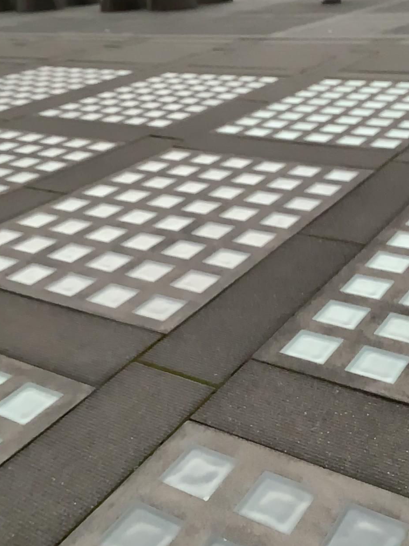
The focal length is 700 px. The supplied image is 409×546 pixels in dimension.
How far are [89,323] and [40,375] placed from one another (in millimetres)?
394

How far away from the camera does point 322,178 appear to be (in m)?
4.44

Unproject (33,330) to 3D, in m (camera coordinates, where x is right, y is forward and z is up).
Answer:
(-0.72, 3.03, -0.24)

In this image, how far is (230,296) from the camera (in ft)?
10.3

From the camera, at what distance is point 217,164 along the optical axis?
16.0 feet

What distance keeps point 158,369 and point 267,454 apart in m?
0.64

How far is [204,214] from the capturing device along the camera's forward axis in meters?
4.08

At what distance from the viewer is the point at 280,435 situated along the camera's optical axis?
7.38 ft

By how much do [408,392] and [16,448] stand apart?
130cm

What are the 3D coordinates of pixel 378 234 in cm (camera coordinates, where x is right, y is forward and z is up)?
(90, 357, 20)

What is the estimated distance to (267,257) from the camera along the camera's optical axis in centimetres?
347

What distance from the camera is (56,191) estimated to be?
15.3 ft

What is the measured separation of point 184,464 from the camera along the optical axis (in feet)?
7.15

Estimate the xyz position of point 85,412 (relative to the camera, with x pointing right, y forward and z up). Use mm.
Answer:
(-403, 2468, -473)

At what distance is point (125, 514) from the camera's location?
204cm
